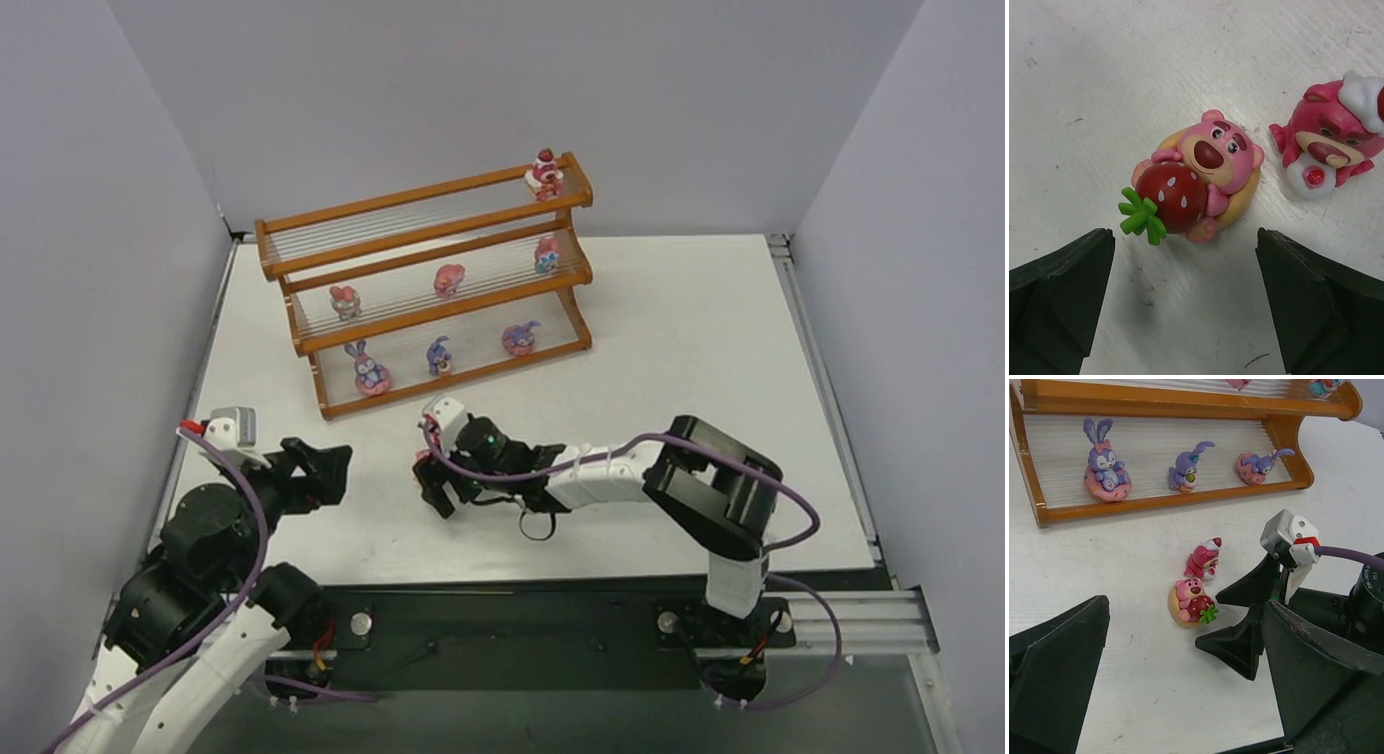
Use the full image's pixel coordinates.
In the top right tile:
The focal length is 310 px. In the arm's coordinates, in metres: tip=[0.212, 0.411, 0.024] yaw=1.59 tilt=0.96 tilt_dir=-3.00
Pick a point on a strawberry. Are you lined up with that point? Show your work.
Strawberry: pixel (1200, 184)
Where the gripper would land if it went straight down: (1180, 225)
Error right in the image ≈ 0.013 m
Error up in the image ≈ 0.018 m
Image right, in the arm's axes = (cos(yaw), sin(yaw)) = (cos(1.59), sin(1.59)) = (-0.019, 1.000)
Image up, in the arm's axes = (-sin(yaw), cos(yaw)) = (-1.000, -0.019)
Move = error right × image right + error up × image up = 0.013 × (-0.019, 1.000) + 0.018 × (-1.000, -0.019) = (-0.018, 0.013) m
New position = tip + move = (0.212, 0.411) + (-0.018, 0.013) = (0.194, 0.424) m
Distance to move = √((-0.018)² + 0.013²) = 0.022 m
Lined up (within 0.02 m)? 0.022 ≥ 0.02, so no
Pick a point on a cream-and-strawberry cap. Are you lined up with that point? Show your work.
Cream-and-strawberry cap: pixel (1364, 99)
Where the gripper would land if it went straight down: (1180, 225)
Error right in the image ≈ 0.069 m
Error up in the image ≈ 0.043 m
Image right, in the arm's axes = (cos(yaw), sin(yaw)) = (cos(1.59), sin(1.59)) = (-0.019, 1.000)
Image up, in the arm's axes = (-sin(yaw), cos(yaw)) = (-1.000, -0.019)
Move = error right × image right + error up × image up = 0.069 × (-0.019, 1.000) + 0.043 × (-1.000, -0.019) = (-0.044, 0.068) m
New position = tip + move = (0.212, 0.411) + (-0.044, 0.068) = (0.168, 0.479) m
Distance to move = √((-0.044)² + 0.068²) = 0.081 m
Lined up (within 0.02 m)? 0.081 ≥ 0.02, so no
